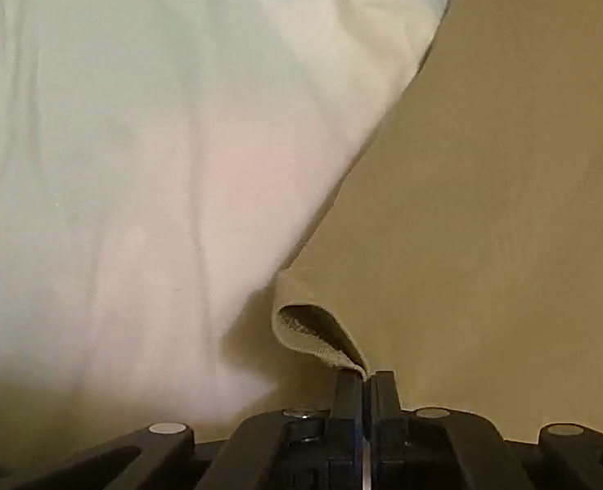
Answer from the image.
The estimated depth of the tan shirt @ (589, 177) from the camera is 34.0 centimetres.
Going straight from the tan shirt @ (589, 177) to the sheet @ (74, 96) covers 28.9 centimetres.
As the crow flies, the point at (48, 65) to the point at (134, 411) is 15.3 centimetres.
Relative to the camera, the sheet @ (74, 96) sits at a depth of 24.7 centimetres.
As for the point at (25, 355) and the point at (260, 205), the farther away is the point at (260, 205).
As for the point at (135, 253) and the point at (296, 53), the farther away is the point at (296, 53).
